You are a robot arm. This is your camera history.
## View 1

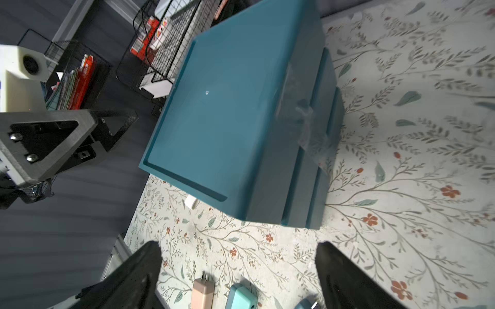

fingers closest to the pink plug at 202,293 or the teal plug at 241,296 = The teal plug
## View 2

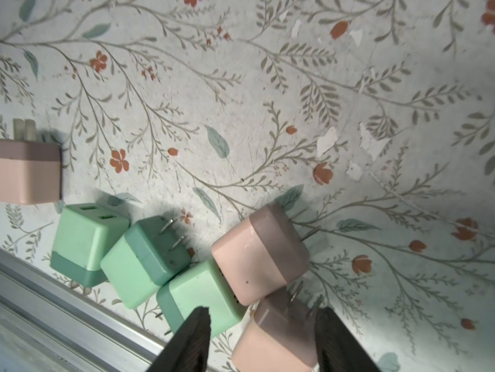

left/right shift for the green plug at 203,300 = 3.9 cm to the left
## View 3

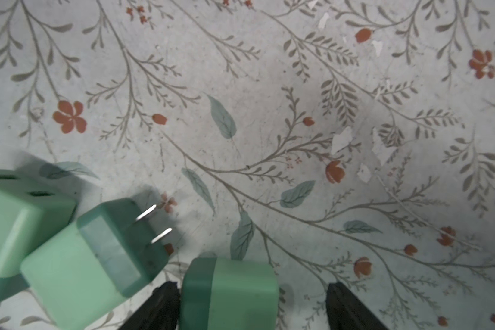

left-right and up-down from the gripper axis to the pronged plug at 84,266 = 7.5 cm to the left, 1.7 cm up
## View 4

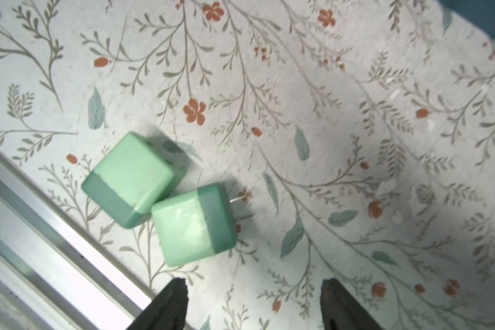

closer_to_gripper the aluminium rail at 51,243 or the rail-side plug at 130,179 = The rail-side plug
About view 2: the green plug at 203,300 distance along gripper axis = 2.8 cm
